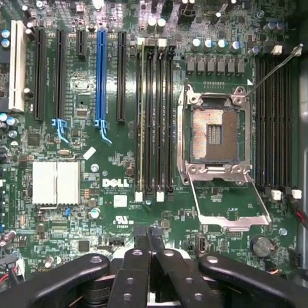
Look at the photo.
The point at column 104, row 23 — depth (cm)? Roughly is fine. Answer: 26 cm
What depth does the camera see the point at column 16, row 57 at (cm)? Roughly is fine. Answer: 23 cm
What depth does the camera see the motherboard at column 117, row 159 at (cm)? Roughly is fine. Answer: 25 cm
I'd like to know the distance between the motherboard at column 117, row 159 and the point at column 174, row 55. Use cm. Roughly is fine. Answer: 12 cm
